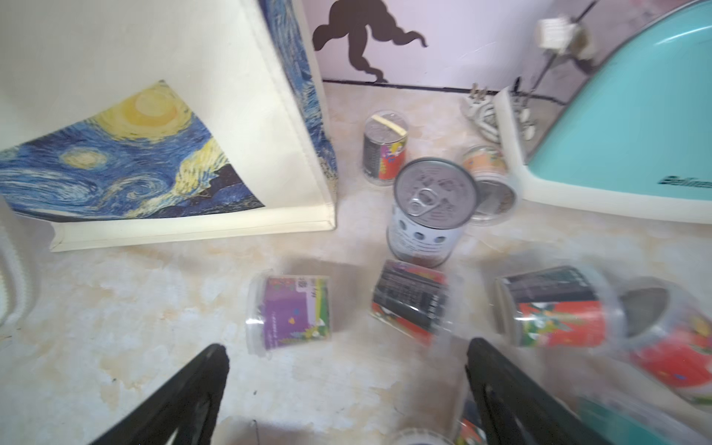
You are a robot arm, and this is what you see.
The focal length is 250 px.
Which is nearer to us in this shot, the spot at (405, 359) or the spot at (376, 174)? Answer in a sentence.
The spot at (405, 359) sits closer.
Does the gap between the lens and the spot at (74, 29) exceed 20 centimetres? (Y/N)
N
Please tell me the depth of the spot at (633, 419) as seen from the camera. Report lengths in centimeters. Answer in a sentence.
I'd estimate 15.7 centimetres.
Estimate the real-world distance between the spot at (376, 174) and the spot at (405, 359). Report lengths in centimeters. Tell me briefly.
~20.0 centimetres
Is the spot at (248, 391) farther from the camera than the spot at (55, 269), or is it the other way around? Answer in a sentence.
It would be the spot at (55, 269).
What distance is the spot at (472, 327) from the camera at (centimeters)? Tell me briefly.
Approximately 24.0 centimetres.
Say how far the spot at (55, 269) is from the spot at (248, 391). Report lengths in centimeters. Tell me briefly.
Estimated: 29.8 centimetres.
